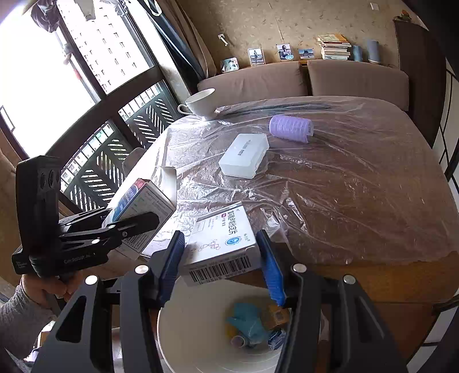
Tell me how wide the white case @ <244, 155> is. Give it in m. Roughly is fine. Number only. 0.06
How much distance separates the camera from the white case @ <244, 155> (m)? Roughly is fine. Number only. 0.26
